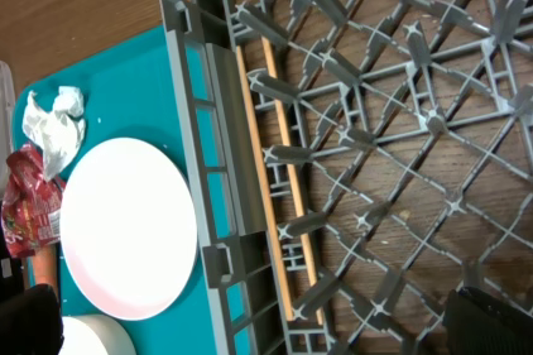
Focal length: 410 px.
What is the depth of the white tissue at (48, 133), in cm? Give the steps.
Physical size ≈ 6.4 cm
Edge pixels: (27, 136), (85, 130)
Size in the image = √((85 − 27)² + (136 − 130)²) = 58 px
Depth = focal length × physical size ÷ size in the image = 410 × 6.4 ÷ 58 = 45.2 cm
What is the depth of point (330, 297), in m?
0.312
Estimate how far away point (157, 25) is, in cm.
43.9
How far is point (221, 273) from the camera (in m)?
0.294
